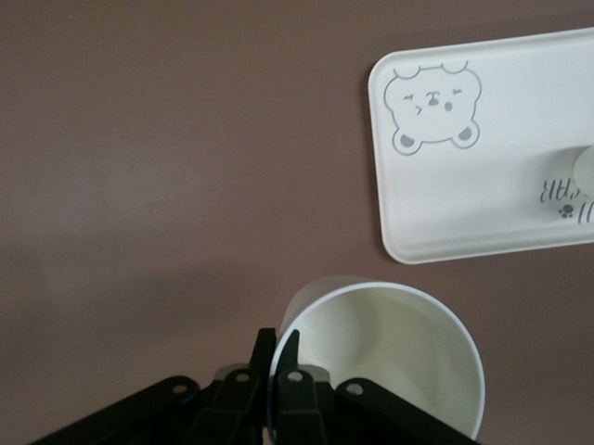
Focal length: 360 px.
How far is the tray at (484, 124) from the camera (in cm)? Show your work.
True span ≈ 22.4 cm
Edges: (477, 43), (502, 252)
Span in pixels = √((502 − 477)² + (252 − 43)²) = 210 px
Depth = focal length × true span / span in pixels = 360 × 22.4 / 210 = 38.4 cm
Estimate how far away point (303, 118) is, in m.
0.38
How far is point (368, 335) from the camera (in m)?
0.20
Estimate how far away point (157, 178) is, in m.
0.39
